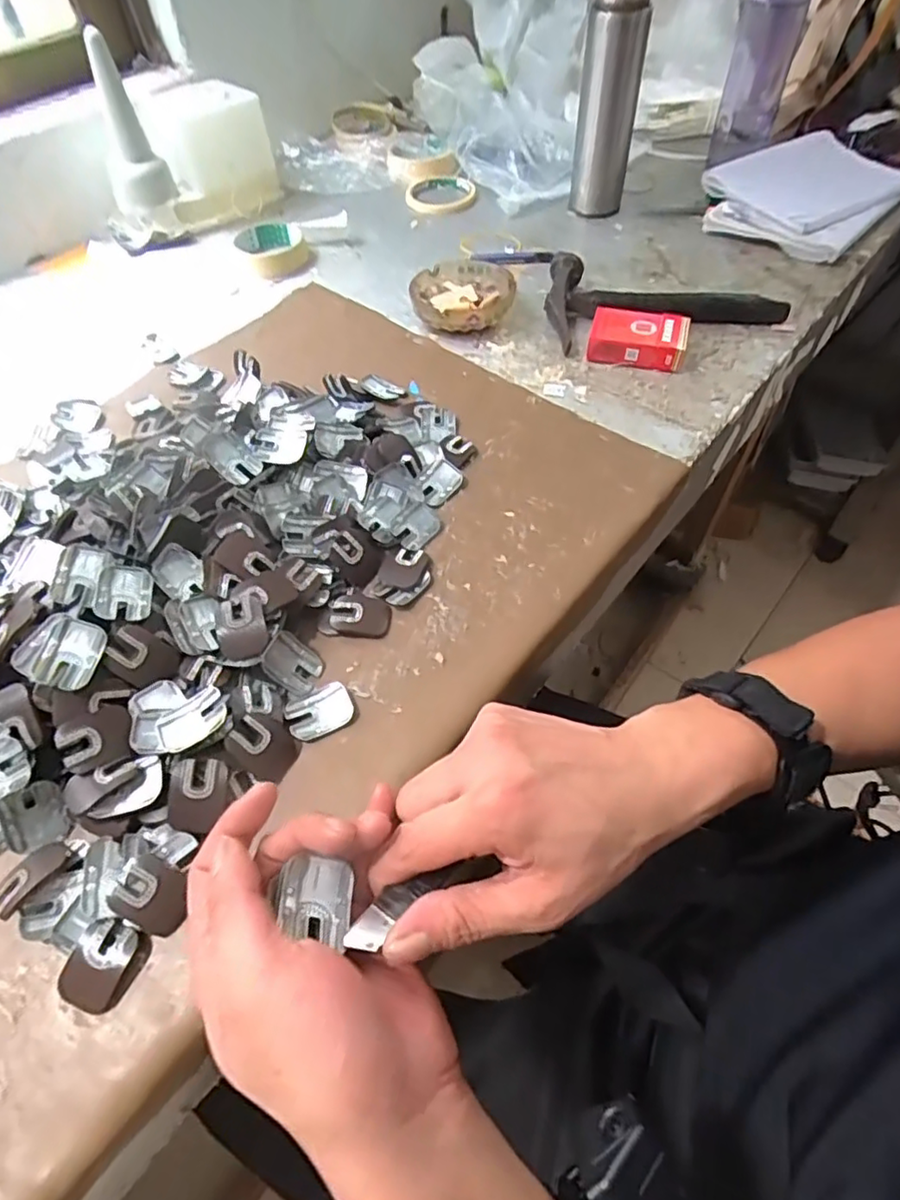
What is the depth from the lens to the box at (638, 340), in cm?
58.9
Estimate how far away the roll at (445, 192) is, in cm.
81.2
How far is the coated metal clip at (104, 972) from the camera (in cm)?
31.0
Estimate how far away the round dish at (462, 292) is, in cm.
64.0
